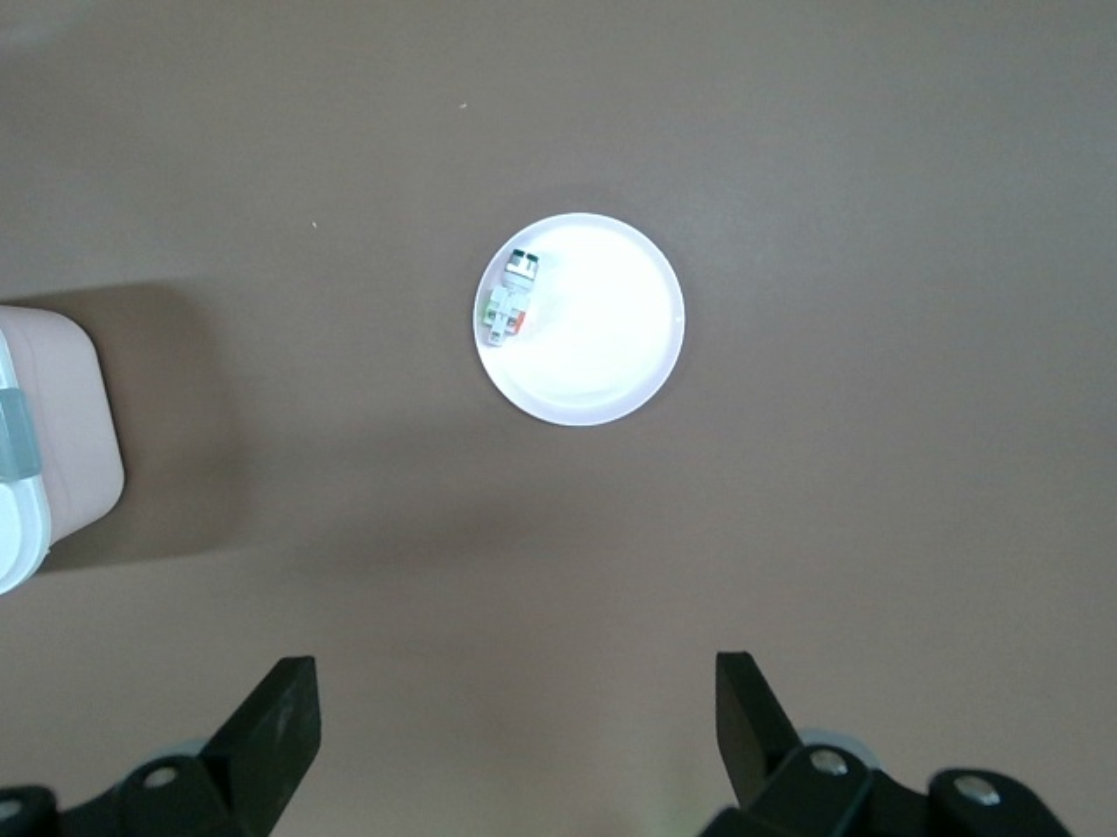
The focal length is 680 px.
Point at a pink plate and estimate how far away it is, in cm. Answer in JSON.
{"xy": [604, 349], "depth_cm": 60.6}
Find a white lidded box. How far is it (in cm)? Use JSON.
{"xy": [44, 438], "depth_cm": 50.6}
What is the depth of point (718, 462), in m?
0.623
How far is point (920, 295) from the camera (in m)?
0.598
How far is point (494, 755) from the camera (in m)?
0.671
